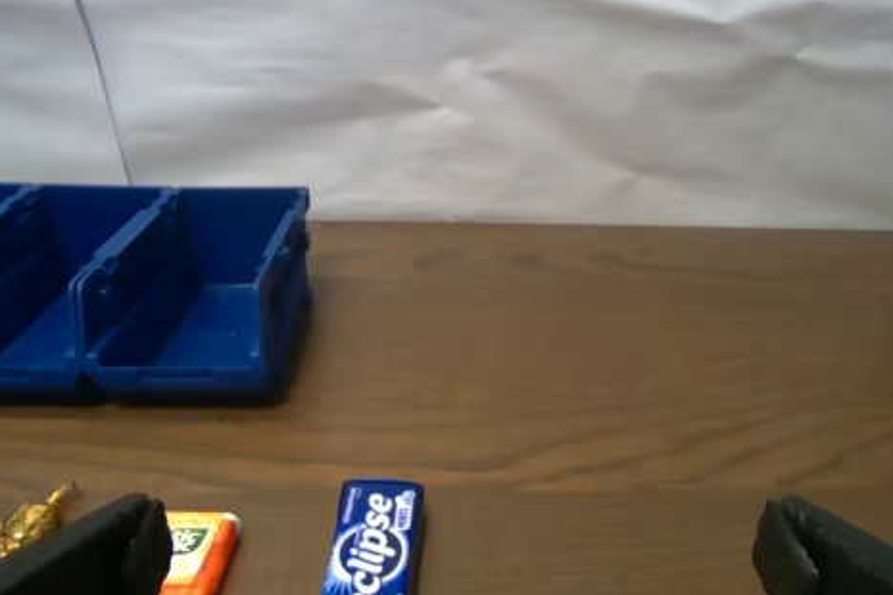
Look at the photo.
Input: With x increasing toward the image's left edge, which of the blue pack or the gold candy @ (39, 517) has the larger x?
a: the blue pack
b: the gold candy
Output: b: the gold candy
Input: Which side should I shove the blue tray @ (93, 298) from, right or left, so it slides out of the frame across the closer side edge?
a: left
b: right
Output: b: right
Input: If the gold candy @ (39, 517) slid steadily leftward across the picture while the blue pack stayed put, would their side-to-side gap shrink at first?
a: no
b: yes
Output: a: no
